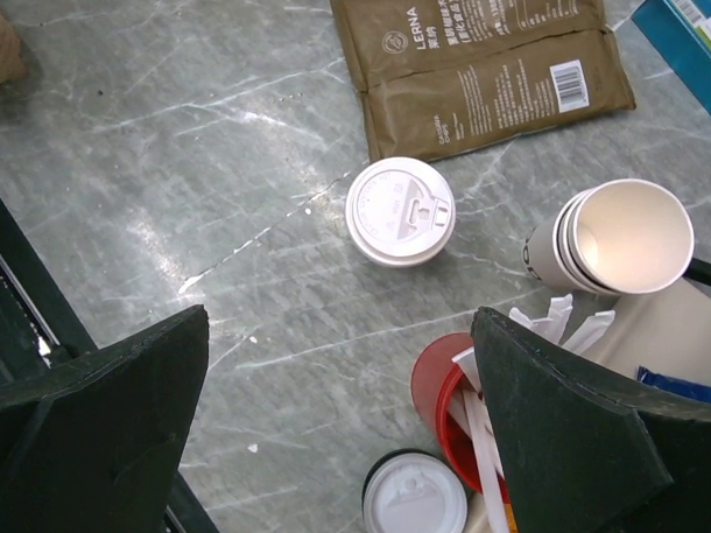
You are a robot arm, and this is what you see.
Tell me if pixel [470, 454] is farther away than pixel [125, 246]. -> No
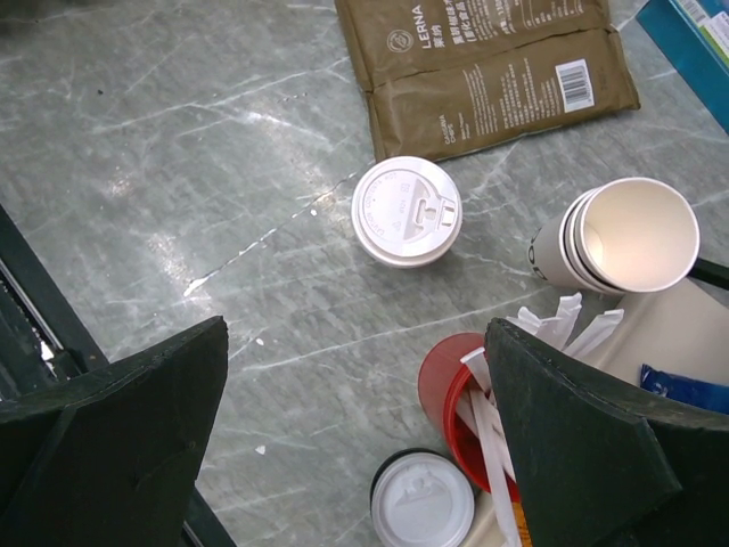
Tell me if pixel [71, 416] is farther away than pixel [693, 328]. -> No
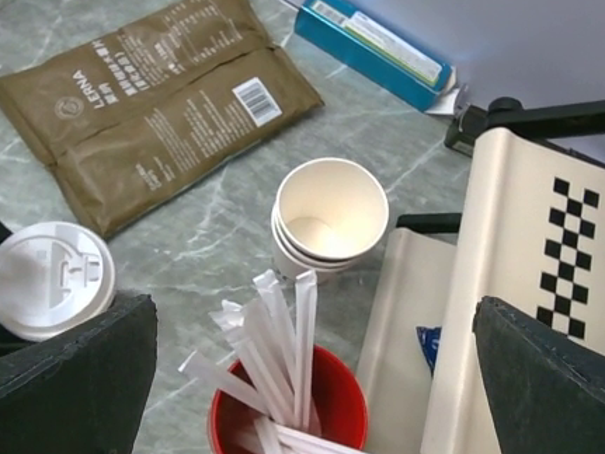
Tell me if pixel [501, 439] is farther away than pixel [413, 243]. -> No
